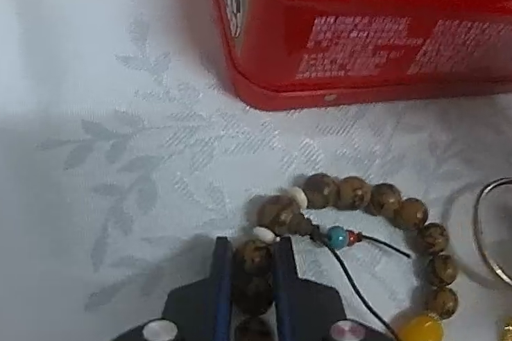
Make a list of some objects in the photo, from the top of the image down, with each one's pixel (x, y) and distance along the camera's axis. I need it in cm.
brown oval bead: [321, 190]; 13.8 cm
brown oval bead: [354, 193]; 13.8 cm
brown oval bead: [386, 199]; 13.7 cm
brown oval bead: [412, 213]; 13.6 cm
brown oval bead: [276, 213]; 13.0 cm
brown oval bead: [433, 238]; 13.4 cm
brown oval bead: [254, 256]; 12.3 cm
brown oval bead: [442, 269]; 12.9 cm
brown oval bead: [251, 295]; 12.1 cm
brown oval bead: [442, 302]; 12.3 cm

